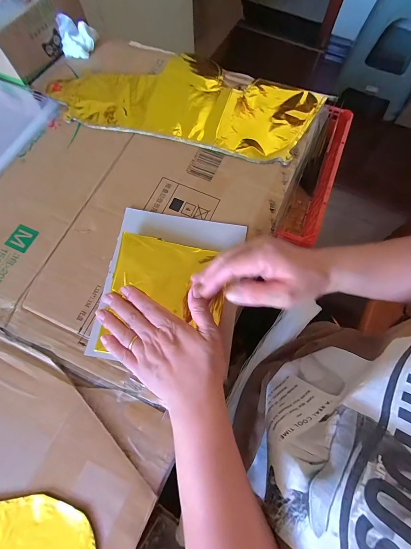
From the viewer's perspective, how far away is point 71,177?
38.0 cm

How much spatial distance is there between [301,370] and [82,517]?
280mm

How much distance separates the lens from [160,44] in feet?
4.527

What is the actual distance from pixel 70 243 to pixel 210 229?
184 millimetres

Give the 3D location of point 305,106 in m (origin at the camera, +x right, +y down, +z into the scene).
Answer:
(0.160, -0.269, 0.422)

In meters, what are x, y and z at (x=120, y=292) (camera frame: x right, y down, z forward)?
(-0.100, 0.021, 0.311)

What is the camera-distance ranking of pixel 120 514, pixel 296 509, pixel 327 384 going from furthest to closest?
pixel 327 384
pixel 120 514
pixel 296 509

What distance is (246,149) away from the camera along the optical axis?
39.2 cm

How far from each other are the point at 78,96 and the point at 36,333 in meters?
0.367

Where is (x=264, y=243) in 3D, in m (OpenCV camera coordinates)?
(0.057, -0.030, 0.253)

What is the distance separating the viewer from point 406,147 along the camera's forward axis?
1.553 metres

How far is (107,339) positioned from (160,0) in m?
1.554

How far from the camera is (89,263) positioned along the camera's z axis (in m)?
0.339

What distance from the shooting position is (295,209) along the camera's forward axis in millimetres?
783

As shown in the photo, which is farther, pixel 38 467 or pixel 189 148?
pixel 189 148

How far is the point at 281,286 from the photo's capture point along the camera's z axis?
0.798ft

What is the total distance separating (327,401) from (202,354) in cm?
14.8

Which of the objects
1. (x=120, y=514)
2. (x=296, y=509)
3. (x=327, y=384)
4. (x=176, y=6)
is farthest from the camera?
(x=176, y=6)

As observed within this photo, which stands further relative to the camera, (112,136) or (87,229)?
(112,136)

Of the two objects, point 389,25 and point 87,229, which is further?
point 389,25

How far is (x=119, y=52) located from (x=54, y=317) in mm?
485

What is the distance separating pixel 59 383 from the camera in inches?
11.45

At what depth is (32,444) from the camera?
0.876ft
